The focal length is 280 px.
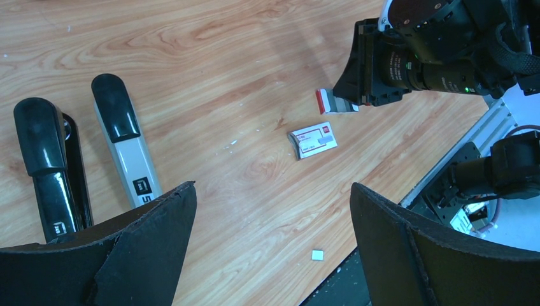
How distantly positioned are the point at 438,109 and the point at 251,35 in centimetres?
39.7

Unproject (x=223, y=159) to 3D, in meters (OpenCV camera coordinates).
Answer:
(-0.063, 0.005, 0.337)

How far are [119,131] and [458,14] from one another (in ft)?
0.94

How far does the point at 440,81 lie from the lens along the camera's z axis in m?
0.26

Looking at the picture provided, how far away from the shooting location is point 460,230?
1.576 ft

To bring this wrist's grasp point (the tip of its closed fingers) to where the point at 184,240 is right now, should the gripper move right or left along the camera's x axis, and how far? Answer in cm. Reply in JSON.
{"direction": "left", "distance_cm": 4.1}

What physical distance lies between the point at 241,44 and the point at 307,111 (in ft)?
0.44

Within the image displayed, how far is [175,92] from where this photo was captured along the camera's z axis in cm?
33.3

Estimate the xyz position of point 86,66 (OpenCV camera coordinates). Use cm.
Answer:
(-20.6, -9.7, 29.8)

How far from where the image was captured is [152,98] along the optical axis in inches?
12.56

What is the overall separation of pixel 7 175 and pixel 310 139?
32.5 cm

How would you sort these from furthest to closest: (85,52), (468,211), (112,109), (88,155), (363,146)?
1. (468,211)
2. (363,146)
3. (85,52)
4. (88,155)
5. (112,109)

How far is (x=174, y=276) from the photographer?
11.7 centimetres

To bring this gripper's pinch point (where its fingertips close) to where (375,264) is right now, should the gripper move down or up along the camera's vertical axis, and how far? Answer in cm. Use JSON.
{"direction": "down", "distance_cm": 2.7}

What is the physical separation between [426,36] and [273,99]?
21.7 cm

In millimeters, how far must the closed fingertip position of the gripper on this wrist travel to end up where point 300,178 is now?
229

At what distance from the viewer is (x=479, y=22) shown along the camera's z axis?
0.20 m

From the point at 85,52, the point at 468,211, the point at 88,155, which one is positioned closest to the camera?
the point at 88,155

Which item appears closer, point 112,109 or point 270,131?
point 112,109

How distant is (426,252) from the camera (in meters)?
0.07

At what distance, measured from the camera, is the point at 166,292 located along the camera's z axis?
0.355 feet

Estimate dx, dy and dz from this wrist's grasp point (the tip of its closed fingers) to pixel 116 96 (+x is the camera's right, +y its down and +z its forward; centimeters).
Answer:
(-14.1, -7.1, 9.7)

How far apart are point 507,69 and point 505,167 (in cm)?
26.1

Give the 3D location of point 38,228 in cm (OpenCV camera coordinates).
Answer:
(-21.6, 6.7, 24.9)

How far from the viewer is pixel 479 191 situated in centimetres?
45.4

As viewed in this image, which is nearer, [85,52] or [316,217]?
[85,52]
